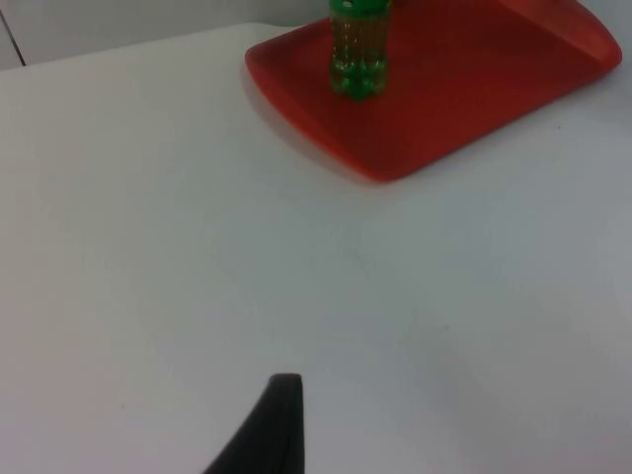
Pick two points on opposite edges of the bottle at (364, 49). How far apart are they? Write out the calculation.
Physical size: about 5.2 cm
Endpoints: (333, 49), (385, 50)
Size in pixels = sqrt((385 - 333)^2 + (50 - 49)^2) = 52 px
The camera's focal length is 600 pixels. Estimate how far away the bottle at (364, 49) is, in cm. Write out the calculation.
Distance from the camera = focal length * physical size / size in pixels = 600 * 5.2 / 52 = 60.0 cm
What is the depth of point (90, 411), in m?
0.422
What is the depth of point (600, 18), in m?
0.745
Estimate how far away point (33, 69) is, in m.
0.686
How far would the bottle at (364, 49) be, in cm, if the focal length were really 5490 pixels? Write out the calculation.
Distance from the camera = focal length * physical size / size in pixels = 5490 * 5.2 / 52 = 549.0 cm
